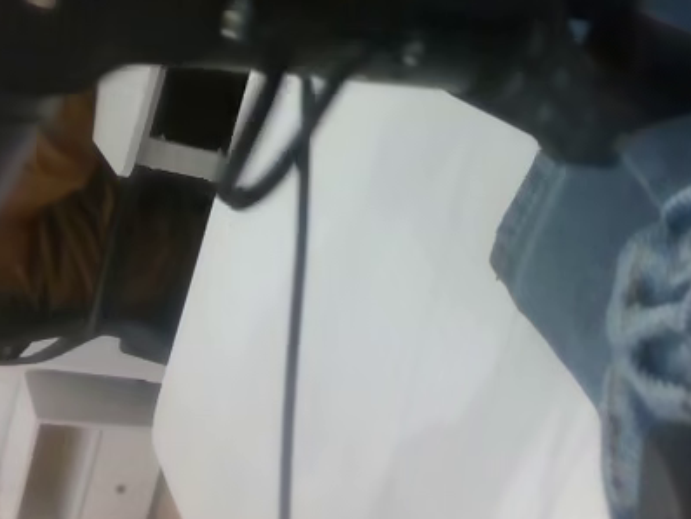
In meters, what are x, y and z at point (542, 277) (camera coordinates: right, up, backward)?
(0.081, -0.008, -0.436)

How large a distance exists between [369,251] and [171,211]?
1.424m

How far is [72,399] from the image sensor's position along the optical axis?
3167 mm

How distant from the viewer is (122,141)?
5.465 feet

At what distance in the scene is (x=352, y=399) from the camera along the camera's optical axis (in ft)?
1.876

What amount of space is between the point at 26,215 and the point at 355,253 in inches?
55.85

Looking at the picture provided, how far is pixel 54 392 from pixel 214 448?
8.428 feet

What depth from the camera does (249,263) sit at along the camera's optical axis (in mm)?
721

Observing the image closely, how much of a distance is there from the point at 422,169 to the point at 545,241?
12.3 centimetres

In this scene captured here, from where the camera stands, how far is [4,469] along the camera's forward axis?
3291 mm

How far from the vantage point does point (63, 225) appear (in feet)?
6.290

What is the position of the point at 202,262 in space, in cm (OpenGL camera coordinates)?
(-10.9, -0.2, -80.7)

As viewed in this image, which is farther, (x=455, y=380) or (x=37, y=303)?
(x=37, y=303)

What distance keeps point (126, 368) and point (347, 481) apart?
9.257 ft

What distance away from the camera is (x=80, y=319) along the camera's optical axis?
201.2 cm

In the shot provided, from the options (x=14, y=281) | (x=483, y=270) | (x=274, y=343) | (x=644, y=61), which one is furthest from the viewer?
(x=14, y=281)

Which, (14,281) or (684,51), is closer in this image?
(684,51)

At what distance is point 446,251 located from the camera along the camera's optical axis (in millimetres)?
514

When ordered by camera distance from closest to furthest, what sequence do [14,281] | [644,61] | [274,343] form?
[644,61] → [274,343] → [14,281]

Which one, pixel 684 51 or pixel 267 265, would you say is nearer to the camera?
pixel 684 51

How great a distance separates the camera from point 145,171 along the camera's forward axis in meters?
1.898

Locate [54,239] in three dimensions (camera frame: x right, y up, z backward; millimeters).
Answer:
(-523, 37, -1922)

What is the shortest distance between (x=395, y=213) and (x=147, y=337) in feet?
5.206
